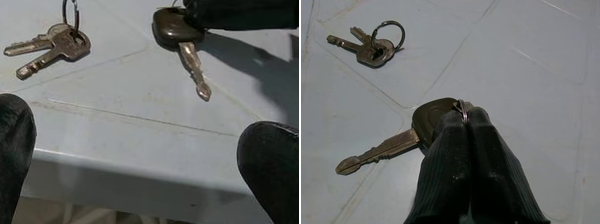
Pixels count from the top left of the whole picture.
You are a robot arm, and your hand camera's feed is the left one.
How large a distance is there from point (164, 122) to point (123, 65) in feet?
0.15

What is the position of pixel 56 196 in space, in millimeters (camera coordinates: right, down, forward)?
(-46, 41, 167)

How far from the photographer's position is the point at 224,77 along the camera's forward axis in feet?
0.73

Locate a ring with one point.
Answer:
[76, 17]

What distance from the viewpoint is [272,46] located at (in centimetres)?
26.2

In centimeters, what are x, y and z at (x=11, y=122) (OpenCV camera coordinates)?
(-3.4, 0.3, 8.3)

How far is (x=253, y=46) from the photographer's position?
0.26 m

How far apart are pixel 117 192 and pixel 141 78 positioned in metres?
0.07

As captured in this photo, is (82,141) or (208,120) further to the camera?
(208,120)

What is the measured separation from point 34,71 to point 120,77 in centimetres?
4.7

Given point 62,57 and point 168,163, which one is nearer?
point 168,163

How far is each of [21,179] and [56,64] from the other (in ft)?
0.36

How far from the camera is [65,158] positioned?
0.15 metres

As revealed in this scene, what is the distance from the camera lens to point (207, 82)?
0.704 feet

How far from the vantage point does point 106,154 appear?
0.16 meters

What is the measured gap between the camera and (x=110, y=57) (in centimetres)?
20.5

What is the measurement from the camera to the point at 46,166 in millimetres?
152
